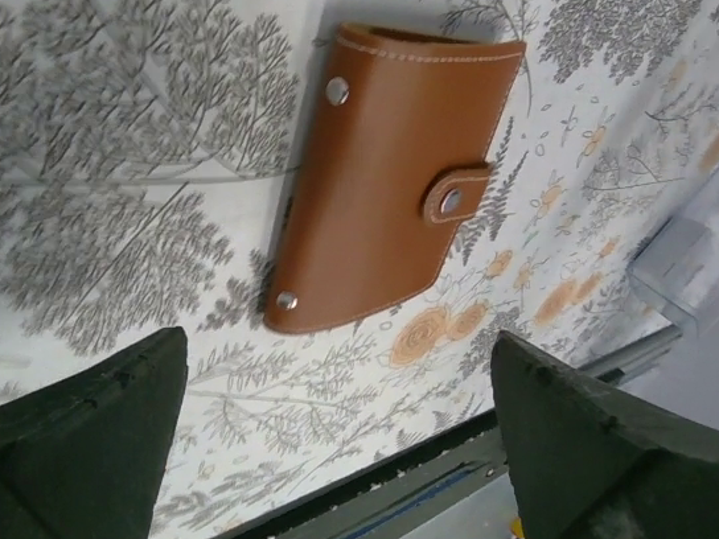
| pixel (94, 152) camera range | 12.9 cm |
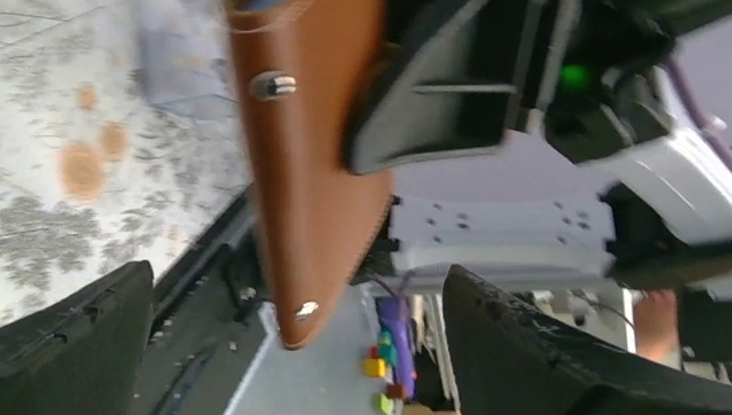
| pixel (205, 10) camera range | 55.5 cm |
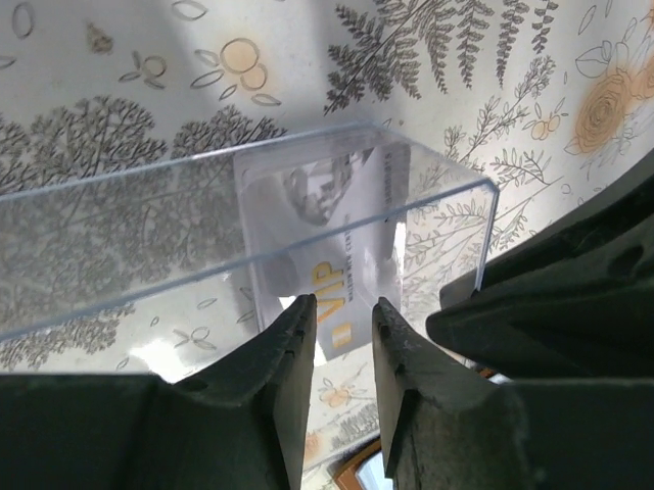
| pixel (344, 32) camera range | 14.2 cm |
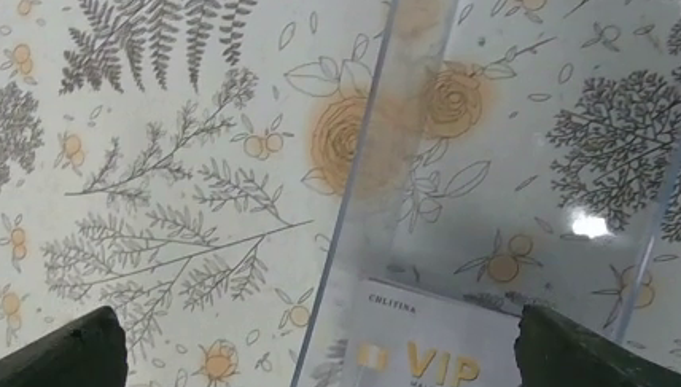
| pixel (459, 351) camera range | 24.1 cm |
